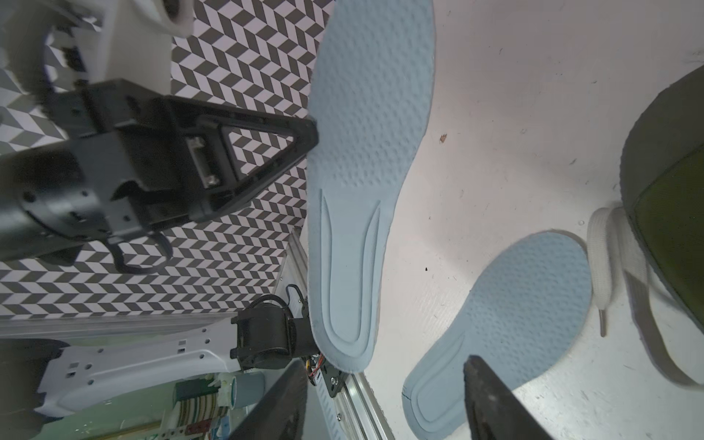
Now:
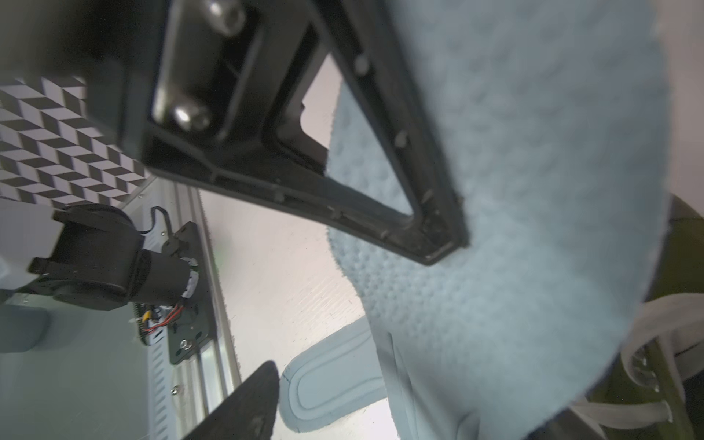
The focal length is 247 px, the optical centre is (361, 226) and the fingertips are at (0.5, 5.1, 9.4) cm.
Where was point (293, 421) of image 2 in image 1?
[422, 433]
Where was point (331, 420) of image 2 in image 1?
[451, 430]
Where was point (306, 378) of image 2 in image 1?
[422, 394]
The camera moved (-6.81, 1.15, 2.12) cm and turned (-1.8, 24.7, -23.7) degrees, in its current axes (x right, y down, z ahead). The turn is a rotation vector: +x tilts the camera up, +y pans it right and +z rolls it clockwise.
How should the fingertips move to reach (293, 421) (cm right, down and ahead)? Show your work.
In image 1: (422, 433)
Lens distortion: small, but non-square pixels can throw off triangulation
Estimated depth ~ 23.7 cm
Right of the camera ~ -6.7 cm
Down from the camera ~ 17.5 cm
Offset = (right, down, depth) - fingertips = (-6.7, 17.5, 23.7) - (0.5, 5.1, 9.4) = (-7.2, 12.4, 14.3) cm
Between the fingers? no
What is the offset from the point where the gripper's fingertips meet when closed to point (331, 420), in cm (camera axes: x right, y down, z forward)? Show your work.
In image 1: (451, 430)
Lens distortion: small, but non-square pixels can throw off triangulation
Estimated depth ~ 22.5 cm
Right of the camera ~ -2.8 cm
Down from the camera ~ 16.5 cm
Offset = (right, down, depth) - fingertips = (-2.8, 16.5, 22.5) - (0.5, 5.1, 9.4) = (-3.3, 11.4, 13.1) cm
Between the fingers? no
